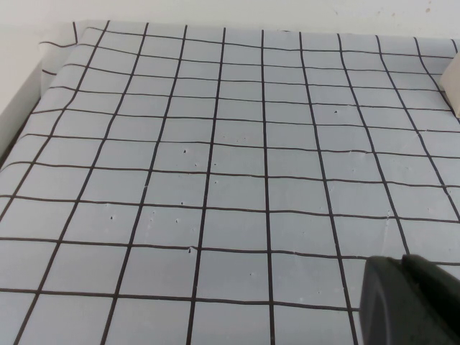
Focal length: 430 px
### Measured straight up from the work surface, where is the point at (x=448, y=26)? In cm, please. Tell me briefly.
Its height is 2.1 cm.

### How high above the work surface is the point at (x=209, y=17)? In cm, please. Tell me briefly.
Its height is 1.9 cm.

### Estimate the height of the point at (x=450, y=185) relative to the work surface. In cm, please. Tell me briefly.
It's 0.0 cm up.

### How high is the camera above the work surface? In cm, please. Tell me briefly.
The camera is at 24.4 cm.

